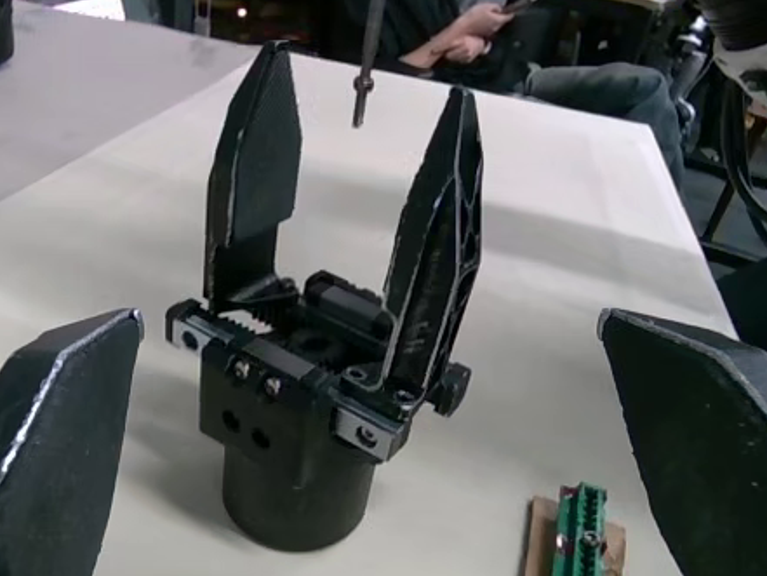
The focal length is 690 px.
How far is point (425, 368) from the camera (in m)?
0.16
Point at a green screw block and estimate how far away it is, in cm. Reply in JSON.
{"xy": [581, 521], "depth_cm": 20.8}
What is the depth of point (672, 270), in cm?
39.1
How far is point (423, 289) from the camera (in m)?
0.15
